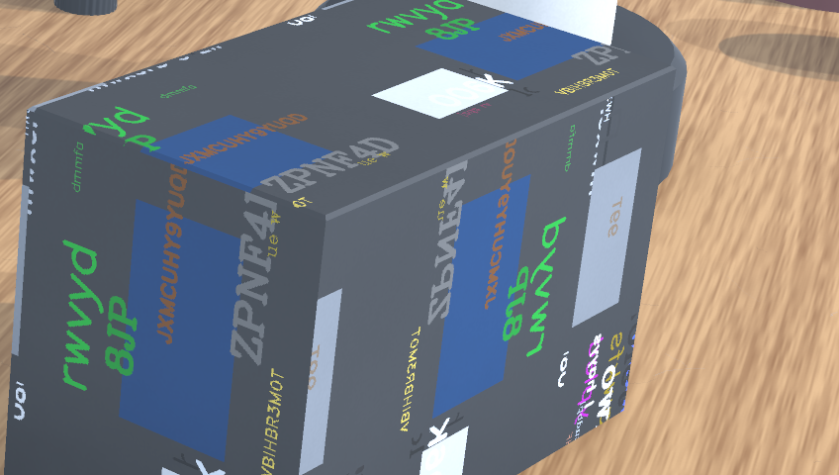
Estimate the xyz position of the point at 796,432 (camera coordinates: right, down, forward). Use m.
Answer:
(0.085, 0.044, 0.661)

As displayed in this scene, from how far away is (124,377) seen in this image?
1.861 feet

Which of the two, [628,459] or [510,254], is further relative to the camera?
[628,459]

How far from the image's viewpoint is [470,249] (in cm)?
57.7

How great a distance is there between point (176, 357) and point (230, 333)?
0.01 meters

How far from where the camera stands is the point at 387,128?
1.882 ft

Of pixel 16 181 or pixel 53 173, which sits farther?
pixel 16 181

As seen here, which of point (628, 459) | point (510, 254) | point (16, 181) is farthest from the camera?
point (16, 181)

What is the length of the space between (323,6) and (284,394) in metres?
0.27

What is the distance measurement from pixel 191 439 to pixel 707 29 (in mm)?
403

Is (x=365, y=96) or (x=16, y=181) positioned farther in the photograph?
(x=16, y=181)

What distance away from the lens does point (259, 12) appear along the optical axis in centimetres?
89.3

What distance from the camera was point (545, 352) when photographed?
24.35 inches

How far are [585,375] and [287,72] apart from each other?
0.10m

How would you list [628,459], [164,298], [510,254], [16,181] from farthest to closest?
1. [16,181]
2. [628,459]
3. [510,254]
4. [164,298]

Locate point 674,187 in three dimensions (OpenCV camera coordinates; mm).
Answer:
(69, -14, 795)

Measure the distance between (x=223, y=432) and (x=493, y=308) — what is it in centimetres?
6.8

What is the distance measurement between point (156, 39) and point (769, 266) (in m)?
0.21

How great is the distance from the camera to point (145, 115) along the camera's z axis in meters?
0.56

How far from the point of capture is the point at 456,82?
1.977 ft

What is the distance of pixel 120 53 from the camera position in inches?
33.23

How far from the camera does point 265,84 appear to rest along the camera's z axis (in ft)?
1.93

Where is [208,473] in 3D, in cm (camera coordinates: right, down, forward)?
(-4.1, 4.5, 56.1)
